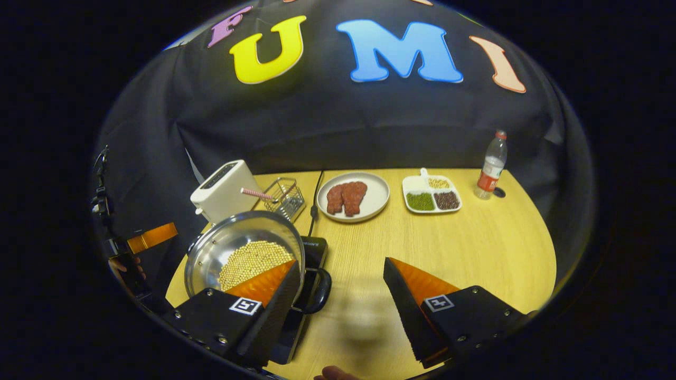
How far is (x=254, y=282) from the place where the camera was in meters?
0.097

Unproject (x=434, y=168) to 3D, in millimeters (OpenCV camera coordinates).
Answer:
(345, -107, 534)

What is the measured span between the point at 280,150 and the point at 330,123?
8.91 inches

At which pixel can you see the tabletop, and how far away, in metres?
(449,248), 0.292 metres

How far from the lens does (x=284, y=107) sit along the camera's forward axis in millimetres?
475

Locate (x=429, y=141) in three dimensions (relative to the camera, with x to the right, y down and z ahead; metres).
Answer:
(0.291, -0.193, 0.470)

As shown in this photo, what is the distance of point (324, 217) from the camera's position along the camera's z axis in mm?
451

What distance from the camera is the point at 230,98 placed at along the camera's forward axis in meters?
0.440

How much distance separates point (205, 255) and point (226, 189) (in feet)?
0.788

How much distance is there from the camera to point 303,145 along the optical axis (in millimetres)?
579

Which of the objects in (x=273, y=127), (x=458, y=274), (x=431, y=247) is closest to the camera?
(x=458, y=274)

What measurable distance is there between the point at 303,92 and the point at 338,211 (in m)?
0.431

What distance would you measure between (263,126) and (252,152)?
0.463 feet

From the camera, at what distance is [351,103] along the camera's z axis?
44.3cm

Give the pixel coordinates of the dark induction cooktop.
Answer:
(309, 274)

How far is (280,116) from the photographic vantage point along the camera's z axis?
1.643 ft

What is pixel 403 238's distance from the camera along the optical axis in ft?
1.138

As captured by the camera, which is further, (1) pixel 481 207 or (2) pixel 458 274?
(1) pixel 481 207

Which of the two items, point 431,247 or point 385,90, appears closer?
point 431,247
